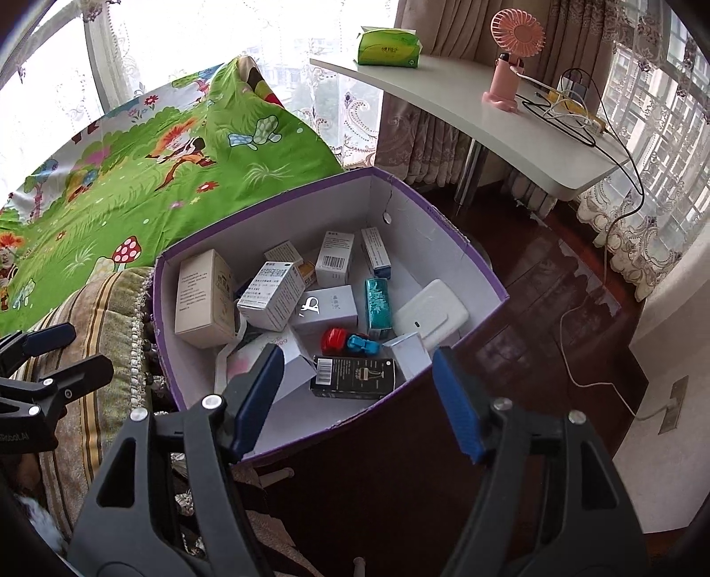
What's the depth of point 488,121 in this frame? (Unit: inches) Just the number.
Answer: 11.1
What's the depth of point 337,277 in this frame? (Unit: inches) Just the number.
Answer: 13.3
What's the depth of point 239,116 in this frame? (Unit: inches) Just the number.
Answer: 15.9
What's the depth of point 378,476 in this frame? (Unit: inches) Just the number.
Answer: 25.4
